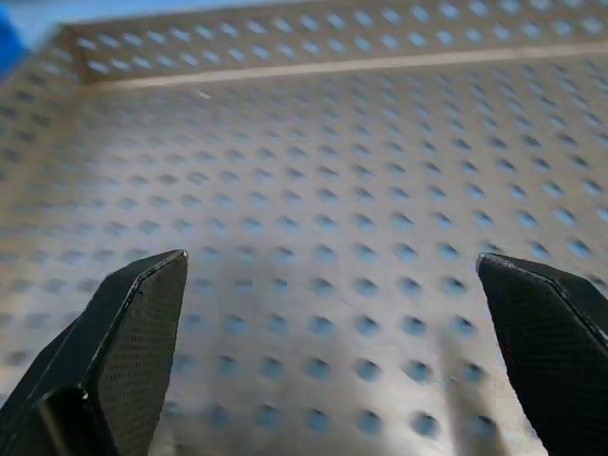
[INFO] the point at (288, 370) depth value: 13.3 cm
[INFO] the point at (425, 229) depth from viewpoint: 16.5 cm
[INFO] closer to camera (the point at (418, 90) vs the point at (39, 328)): the point at (39, 328)
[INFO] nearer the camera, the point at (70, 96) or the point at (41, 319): the point at (41, 319)
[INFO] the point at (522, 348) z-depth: 8.5 cm
